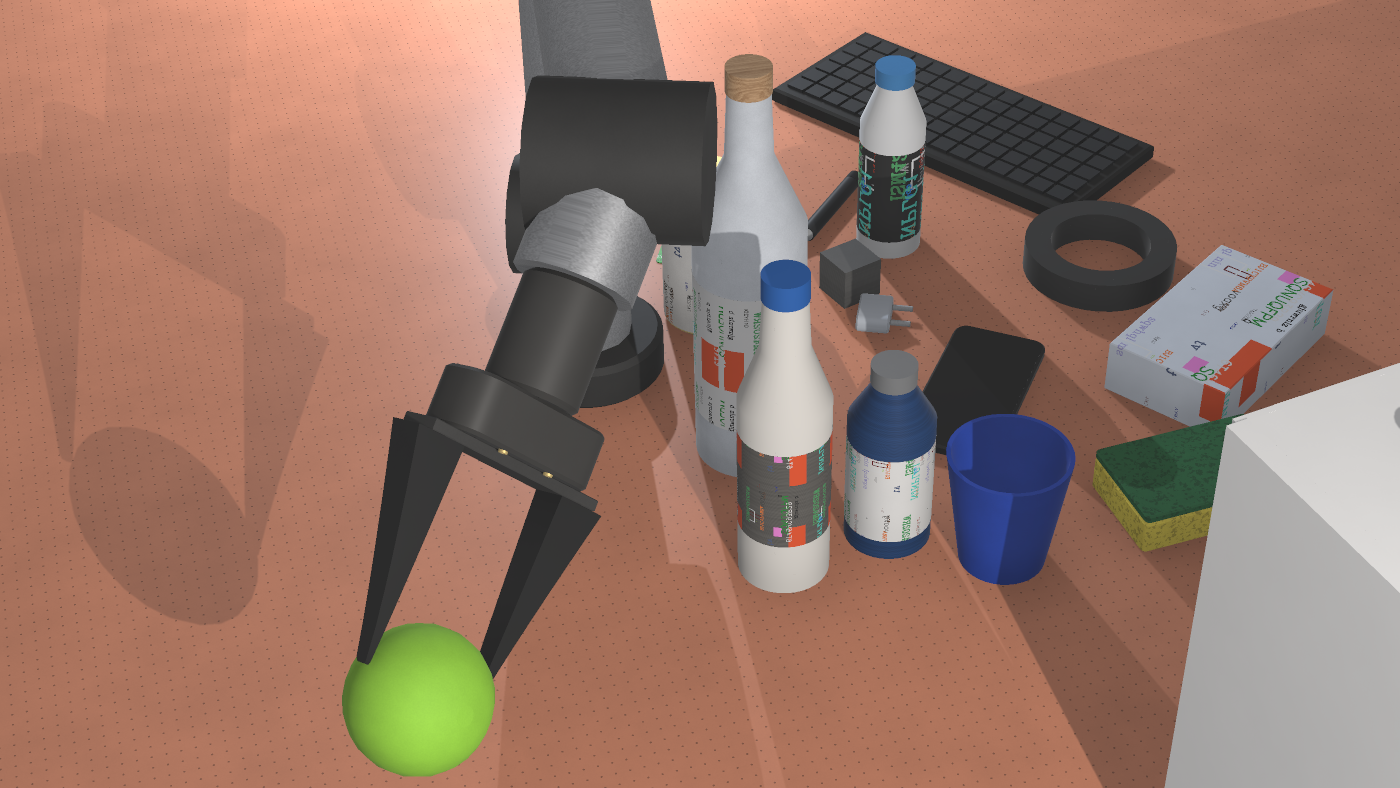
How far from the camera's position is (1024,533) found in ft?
4.513

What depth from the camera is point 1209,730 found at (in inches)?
43.96

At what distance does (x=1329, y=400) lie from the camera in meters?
1.036

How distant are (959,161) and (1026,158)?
0.054 metres

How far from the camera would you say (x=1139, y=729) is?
4.305 ft

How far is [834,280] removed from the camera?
164.8cm

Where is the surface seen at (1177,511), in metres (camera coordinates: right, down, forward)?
(0.310, 0.076, 1.418)

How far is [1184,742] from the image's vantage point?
45.06 inches

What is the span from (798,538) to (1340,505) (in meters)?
0.464

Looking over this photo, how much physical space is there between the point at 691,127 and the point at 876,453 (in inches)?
14.50

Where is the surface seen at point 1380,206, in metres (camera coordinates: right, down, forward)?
(0.544, -0.150, 1.745)

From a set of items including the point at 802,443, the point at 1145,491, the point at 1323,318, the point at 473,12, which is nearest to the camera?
the point at 802,443

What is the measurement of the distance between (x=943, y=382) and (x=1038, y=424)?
0.168 meters

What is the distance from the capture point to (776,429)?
52.18 inches

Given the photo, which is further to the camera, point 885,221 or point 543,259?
point 885,221

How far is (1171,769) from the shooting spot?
1.166 m

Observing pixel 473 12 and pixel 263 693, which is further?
pixel 473 12
